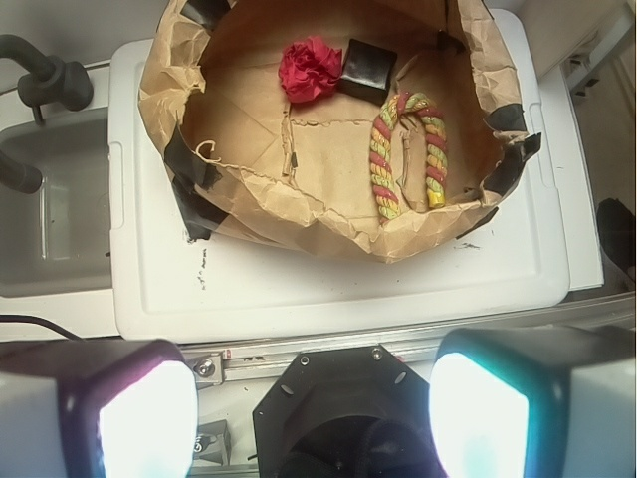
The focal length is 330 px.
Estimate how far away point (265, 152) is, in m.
0.30
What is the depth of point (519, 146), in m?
0.18
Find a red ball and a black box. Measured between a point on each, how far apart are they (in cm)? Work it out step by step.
Red ball: pixel (310, 71), depth ≈ 27.9 cm
Black box: pixel (368, 71), depth ≈ 28.6 cm
Offset across the image ≈ 5.3 cm
Depth offset = 28.6 - 27.9 = 0.7 cm
Straight-line distance = sqrt(offset across the image^2 + depth offset^2) = sqrt(5.3^2 + 0.7^2) = 5.3 cm
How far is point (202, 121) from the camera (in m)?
0.30
